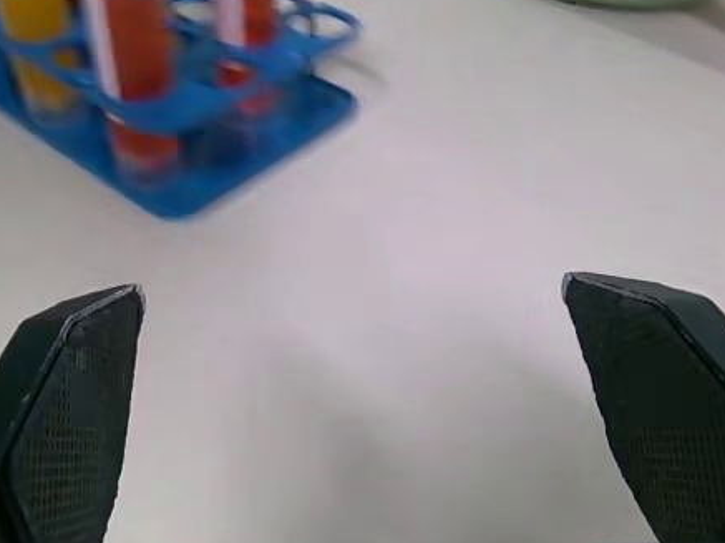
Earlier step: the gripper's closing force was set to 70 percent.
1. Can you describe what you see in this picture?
My two dark gripper fingers are open over a pale surface, with a blue rack holding red and yellow tubes at the upper left and part of a greenish object at the top right edge.
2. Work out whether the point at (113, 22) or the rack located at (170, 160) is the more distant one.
The rack located at (170, 160)
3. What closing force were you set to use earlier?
70 percent
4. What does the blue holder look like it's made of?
Plastic
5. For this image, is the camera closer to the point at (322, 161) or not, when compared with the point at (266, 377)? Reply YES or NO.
NO
